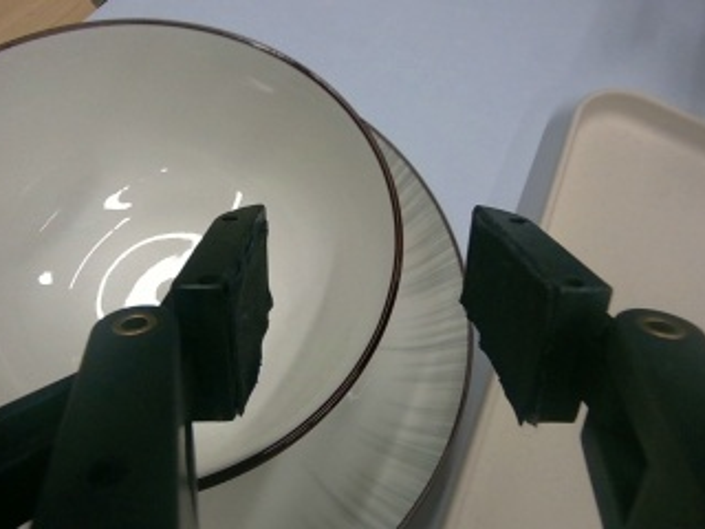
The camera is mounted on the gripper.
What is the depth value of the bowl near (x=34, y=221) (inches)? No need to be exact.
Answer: about 6 inches
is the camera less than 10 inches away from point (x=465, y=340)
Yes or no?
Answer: yes
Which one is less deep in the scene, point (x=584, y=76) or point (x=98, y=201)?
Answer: point (x=98, y=201)
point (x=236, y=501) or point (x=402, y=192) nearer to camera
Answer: point (x=236, y=501)
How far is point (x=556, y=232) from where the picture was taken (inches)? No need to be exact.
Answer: about 8 inches
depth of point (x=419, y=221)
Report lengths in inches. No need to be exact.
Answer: about 7 inches
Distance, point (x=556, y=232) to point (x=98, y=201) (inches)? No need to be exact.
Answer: about 7 inches
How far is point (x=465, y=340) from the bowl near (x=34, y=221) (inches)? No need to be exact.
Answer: about 6 inches
